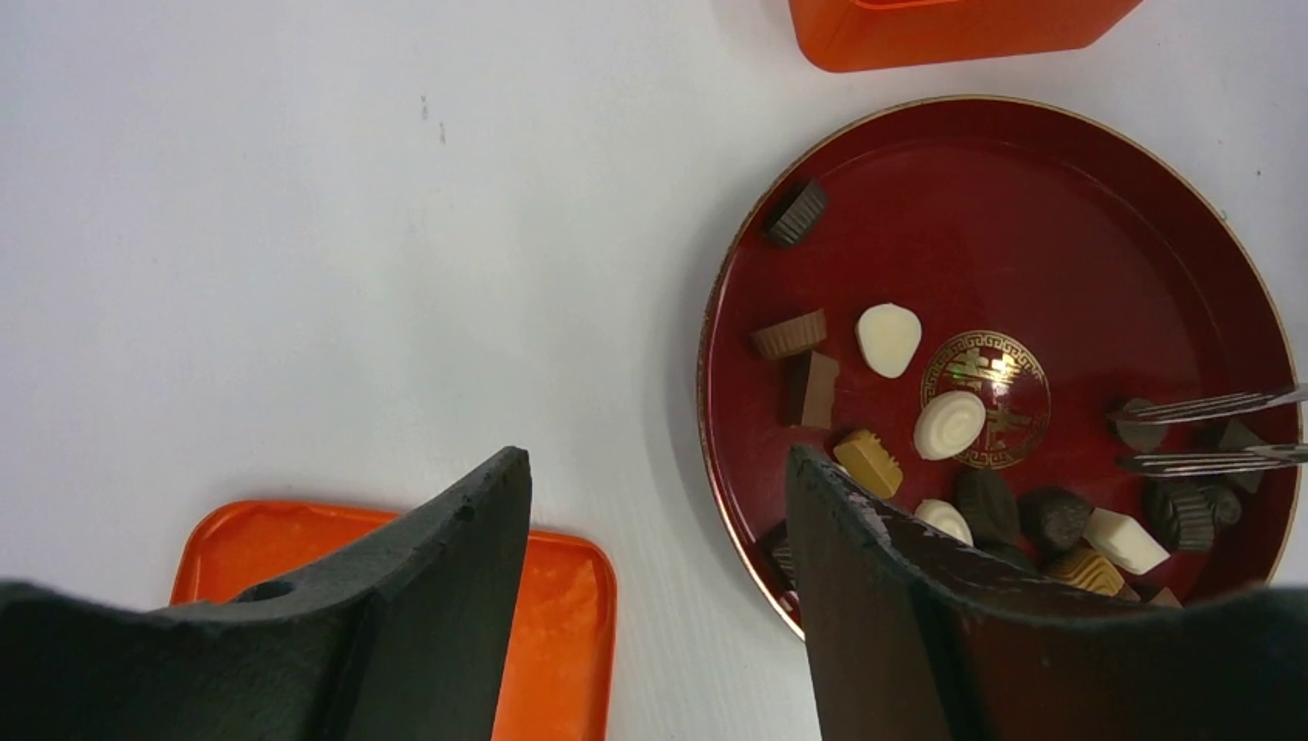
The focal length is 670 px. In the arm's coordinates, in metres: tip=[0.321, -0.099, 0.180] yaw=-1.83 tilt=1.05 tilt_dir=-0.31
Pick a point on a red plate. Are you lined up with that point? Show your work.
Red plate: pixel (1011, 224)
Spot straight below the gripper: (631, 472)
Error right in the image: about 0.200 m
Error up in the image: about 0.128 m
Image right, in the arm's axes = (cos(yaw), sin(yaw)) = (cos(-1.83), sin(-1.83)) = (-0.256, -0.967)
Image up, in the arm's axes = (-sin(yaw), cos(yaw)) = (0.967, -0.256)
Move = error right * image right + error up * image up = 0.200 * (-0.256, -0.967) + 0.128 * (0.967, -0.256) = (0.073, -0.226) m
New position = tip + move = (0.321, -0.099) + (0.073, -0.226) = (0.394, -0.325) m
Length of the move = sqrt(0.073^2 + (-0.226)^2) = 0.237 m
Lined up (within 0.02 m)? 0.237 >= 0.02, so no
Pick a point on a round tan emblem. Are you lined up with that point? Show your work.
Round tan emblem: pixel (983, 363)
Spot straight below the gripper: (631, 472)
Error right in the image: about 0.178 m
Error up in the image: about 0.052 m
Image right, in the arm's axes = (cos(yaw), sin(yaw)) = (cos(-1.83), sin(-1.83)) = (-0.256, -0.967)
Image up, in the arm's axes = (-sin(yaw), cos(yaw)) = (0.967, -0.256)
Move = error right * image right + error up * image up = 0.178 * (-0.256, -0.967) + 0.052 * (0.967, -0.256) = (0.005, -0.185) m
New position = tip + move = (0.321, -0.099) + (0.005, -0.185) = (0.326, -0.284) m
Length of the move = sqrt(0.005^2 + (-0.185)^2) = 0.185 m
Lined up (within 0.02 m)? 0.185 >= 0.02, so no
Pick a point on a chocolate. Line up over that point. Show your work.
Chocolate: pixel (983, 494)
Spot straight below the gripper: (631, 472)
Error right in the image: about 0.165 m
Error up in the image: about -0.012 m
Image right, in the arm's axes = (cos(yaw), sin(yaw)) = (cos(-1.83), sin(-1.83)) = (-0.256, -0.967)
Image up, in the arm's axes = (-sin(yaw), cos(yaw)) = (0.967, -0.256)
Move = error right * image right + error up * image up = 0.165 * (-0.256, -0.967) + (-0.012) * (0.967, -0.256) = (-0.054, -0.156) m
New position = tip + move = (0.321, -0.099) + (-0.054, -0.156) = (0.267, -0.255) m
Length of the move = sqrt((-0.054)^2 + (-0.156)^2) = 0.165 m
Lined up before the move (within 0.02 m)? 0.165 >= 0.02, so no
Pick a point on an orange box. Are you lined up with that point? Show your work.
Orange box: pixel (859, 34)
Spot straight below the gripper: (631, 472)
Error right in the image: about 0.112 m
Error up in the image: about 0.211 m
Image right, in the arm's axes = (cos(yaw), sin(yaw)) = (cos(-1.83), sin(-1.83)) = (-0.256, -0.967)
Image up, in the arm's axes = (-sin(yaw), cos(yaw)) = (0.967, -0.256)
Move = error right * image right + error up * image up = 0.112 * (-0.256, -0.967) + 0.211 * (0.967, -0.256) = (0.175, -0.162) m
New position = tip + move = (0.321, -0.099) + (0.175, -0.162) = (0.496, -0.261) m
Length of the move = sqrt(0.175^2 + (-0.162)^2) = 0.238 m
Lined up (within 0.02 m)? 0.238 >= 0.02, so no
